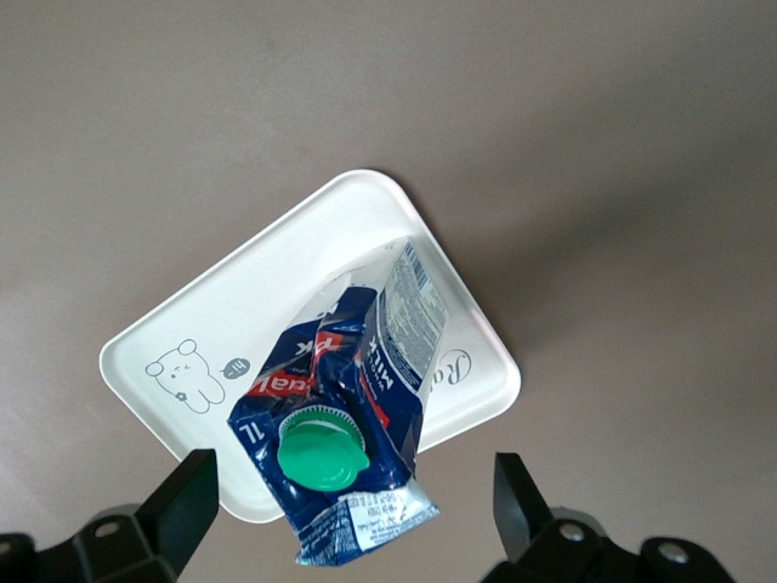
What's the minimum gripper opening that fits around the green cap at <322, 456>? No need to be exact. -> 30 millimeters
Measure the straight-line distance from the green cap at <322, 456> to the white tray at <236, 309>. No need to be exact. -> 233 millimeters
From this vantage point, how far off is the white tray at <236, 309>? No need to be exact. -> 372 millimeters
